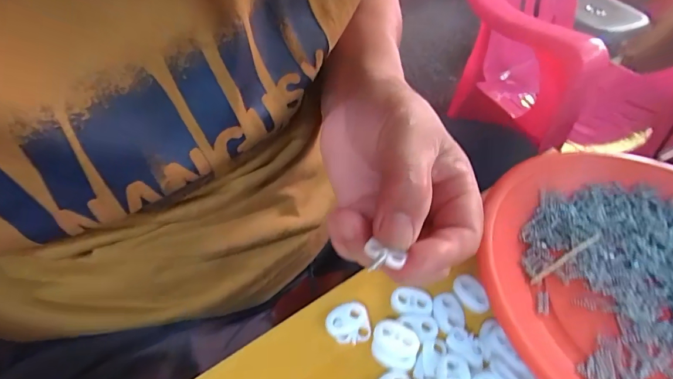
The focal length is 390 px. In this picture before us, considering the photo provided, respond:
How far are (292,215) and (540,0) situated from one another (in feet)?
2.85

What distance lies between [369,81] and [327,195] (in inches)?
4.81

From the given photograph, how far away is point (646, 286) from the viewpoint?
0.722ft

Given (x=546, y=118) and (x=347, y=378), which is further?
(x=546, y=118)

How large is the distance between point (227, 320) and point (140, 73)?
18.0cm

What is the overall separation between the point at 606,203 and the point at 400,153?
171 mm

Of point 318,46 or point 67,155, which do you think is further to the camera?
point 318,46

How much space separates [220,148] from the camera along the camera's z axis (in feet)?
0.71

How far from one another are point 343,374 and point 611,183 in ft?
0.71

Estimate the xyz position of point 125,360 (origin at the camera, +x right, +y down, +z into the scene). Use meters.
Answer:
(-0.129, 0.104, 0.238)

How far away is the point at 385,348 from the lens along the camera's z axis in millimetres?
189

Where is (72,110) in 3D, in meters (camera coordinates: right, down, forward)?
(-0.114, -0.034, 0.169)

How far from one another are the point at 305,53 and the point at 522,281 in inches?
7.36

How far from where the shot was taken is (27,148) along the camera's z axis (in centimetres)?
16.0

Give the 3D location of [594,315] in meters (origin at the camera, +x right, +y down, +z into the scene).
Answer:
(0.138, 0.068, 0.209)

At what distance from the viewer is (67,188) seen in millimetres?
179

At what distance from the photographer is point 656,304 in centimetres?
21.4

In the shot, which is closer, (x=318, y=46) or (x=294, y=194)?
(x=318, y=46)

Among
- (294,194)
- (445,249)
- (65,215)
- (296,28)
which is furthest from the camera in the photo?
(294,194)

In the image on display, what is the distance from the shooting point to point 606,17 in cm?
118.6

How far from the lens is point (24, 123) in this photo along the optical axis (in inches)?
6.13

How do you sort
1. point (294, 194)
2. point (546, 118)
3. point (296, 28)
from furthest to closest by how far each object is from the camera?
point (546, 118), point (294, 194), point (296, 28)

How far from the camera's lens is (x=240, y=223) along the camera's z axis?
26.0 cm
